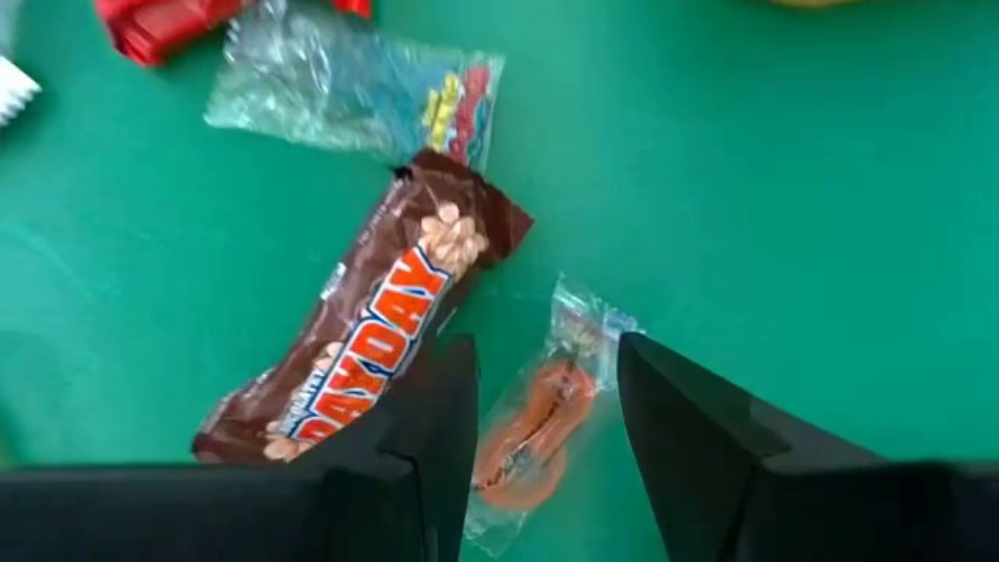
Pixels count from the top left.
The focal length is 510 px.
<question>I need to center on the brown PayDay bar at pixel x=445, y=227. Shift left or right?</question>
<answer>left</answer>
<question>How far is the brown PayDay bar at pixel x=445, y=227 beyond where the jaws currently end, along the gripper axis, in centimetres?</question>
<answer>2</answer>
